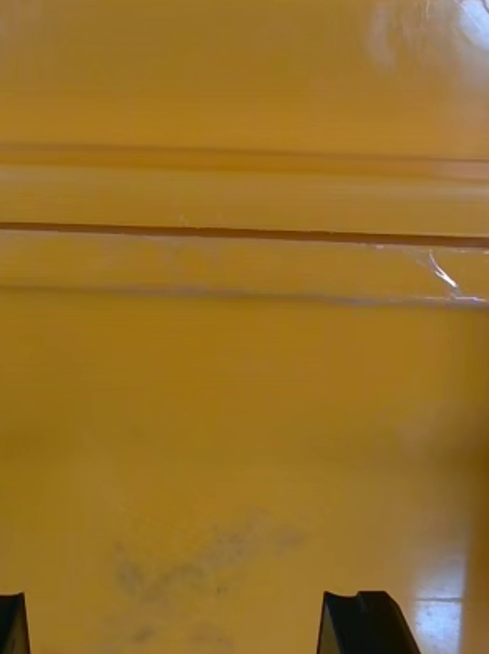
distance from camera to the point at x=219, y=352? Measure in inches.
9.7

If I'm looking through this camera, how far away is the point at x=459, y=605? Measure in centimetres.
28.5

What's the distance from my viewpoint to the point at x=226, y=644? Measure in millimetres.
280

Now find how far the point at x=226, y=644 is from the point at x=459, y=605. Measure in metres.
0.098

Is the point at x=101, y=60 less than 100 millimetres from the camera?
No.

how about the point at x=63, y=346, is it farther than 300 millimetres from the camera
No.

